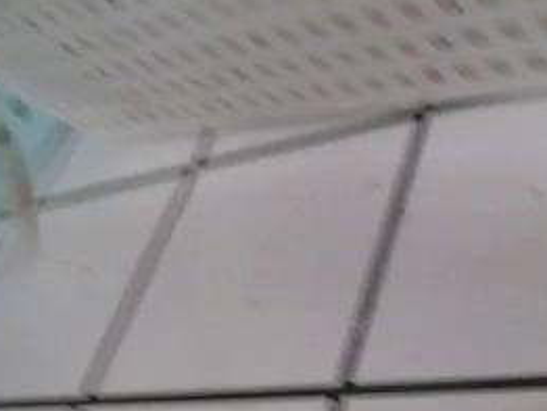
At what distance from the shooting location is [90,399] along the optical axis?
26.6 cm

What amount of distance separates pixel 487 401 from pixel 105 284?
16.9 cm

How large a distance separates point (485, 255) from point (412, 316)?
2.4cm

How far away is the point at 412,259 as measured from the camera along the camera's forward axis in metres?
0.221

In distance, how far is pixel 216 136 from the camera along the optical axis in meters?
0.329

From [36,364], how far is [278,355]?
0.111 meters

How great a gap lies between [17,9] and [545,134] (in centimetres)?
16.0

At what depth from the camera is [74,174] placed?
0.382 meters

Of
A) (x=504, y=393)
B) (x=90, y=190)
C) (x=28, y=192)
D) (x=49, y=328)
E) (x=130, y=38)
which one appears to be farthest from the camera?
(x=28, y=192)

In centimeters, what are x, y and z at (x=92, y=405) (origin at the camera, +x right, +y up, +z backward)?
(-5.6, -6.3, -26.3)

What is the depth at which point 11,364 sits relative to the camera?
12.12 inches

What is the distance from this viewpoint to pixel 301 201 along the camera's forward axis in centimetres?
26.9

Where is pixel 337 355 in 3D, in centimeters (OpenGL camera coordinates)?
(1.7, -3.9, -21.3)

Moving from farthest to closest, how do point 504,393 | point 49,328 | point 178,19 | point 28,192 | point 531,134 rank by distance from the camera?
point 28,192, point 49,328, point 178,19, point 531,134, point 504,393

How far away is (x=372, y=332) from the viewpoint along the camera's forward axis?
21.2cm

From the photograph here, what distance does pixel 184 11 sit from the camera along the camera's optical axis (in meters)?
0.241

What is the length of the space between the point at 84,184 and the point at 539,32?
223 millimetres

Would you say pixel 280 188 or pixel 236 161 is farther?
pixel 236 161

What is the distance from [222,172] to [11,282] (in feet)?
0.341

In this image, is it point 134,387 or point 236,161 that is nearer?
point 134,387

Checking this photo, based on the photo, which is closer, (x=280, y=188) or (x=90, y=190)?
(x=280, y=188)

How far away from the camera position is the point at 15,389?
11.62 inches

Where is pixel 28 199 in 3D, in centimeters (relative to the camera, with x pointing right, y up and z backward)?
(-10.7, 0.1, -39.1)
